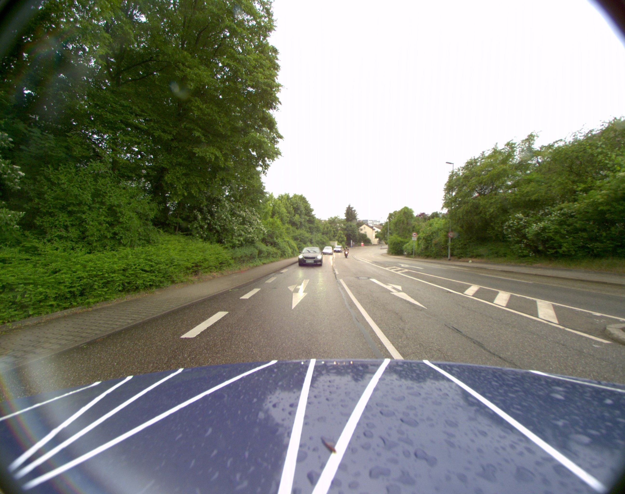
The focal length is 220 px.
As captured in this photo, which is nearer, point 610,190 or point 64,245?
point 64,245

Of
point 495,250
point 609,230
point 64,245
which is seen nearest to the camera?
point 64,245

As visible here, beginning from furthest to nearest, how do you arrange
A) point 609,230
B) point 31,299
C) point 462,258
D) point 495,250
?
point 462,258, point 495,250, point 609,230, point 31,299

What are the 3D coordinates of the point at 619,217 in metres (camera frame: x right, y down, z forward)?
(13.93, -1.46, 10.00)

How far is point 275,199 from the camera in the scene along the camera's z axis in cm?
3976

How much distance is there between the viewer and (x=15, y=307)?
162 inches

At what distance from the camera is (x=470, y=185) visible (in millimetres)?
18468

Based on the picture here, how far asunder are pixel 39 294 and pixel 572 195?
878 inches

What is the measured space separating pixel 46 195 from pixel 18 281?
328 centimetres

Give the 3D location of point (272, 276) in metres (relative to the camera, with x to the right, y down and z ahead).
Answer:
(-2.30, 1.51, 12.25)

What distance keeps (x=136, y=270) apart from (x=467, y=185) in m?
23.1

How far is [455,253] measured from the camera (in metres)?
22.6

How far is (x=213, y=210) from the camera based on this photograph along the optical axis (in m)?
12.2

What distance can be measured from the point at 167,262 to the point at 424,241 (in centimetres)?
2801

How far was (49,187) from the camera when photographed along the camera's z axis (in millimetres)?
6484

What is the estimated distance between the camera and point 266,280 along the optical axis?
1110 cm

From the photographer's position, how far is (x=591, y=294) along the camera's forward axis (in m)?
8.04

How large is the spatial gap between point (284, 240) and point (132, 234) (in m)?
19.6

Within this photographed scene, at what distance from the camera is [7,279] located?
4124 mm

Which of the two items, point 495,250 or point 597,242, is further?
point 495,250

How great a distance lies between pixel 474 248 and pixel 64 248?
2618cm

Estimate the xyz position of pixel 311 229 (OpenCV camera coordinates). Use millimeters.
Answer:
(-621, -5614, 62133)

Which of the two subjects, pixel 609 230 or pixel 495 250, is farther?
pixel 495 250
